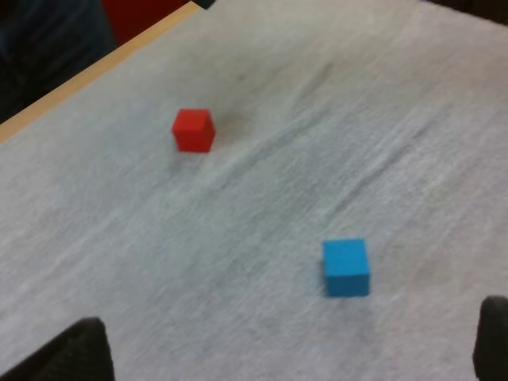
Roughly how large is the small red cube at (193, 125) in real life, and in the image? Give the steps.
Physical span ≈ 5.1 cm
Opposite edges: (193, 109), (193, 152)
Span in the image = 152 - 109 = 43 px
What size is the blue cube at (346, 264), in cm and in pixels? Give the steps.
Physical span ≈ 4.9 cm
Opposite edges: (345, 239), (348, 296)
Span in the image = sqrt((348 - 345)^2 + (296 - 239)^2) = 57 px
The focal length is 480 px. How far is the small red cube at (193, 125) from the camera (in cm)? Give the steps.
Depth = focal length * physical span / span in the image = 480 * 5.1 / 43 = 56.9 cm
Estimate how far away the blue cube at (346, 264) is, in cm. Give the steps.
Depth = focal length * physical span / span in the image = 480 * 4.9 / 57 = 41.3 cm
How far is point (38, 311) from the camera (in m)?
0.485
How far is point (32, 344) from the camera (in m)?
0.463
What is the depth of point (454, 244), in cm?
44.0
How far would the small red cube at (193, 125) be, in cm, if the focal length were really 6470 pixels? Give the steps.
Depth = focal length * physical span / span in the image = 6470 * 5.1 / 43 = 767.4 cm
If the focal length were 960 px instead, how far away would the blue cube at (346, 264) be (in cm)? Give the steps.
Depth = focal length * physical span / span in the image = 960 * 4.9 / 57 = 82.5 cm
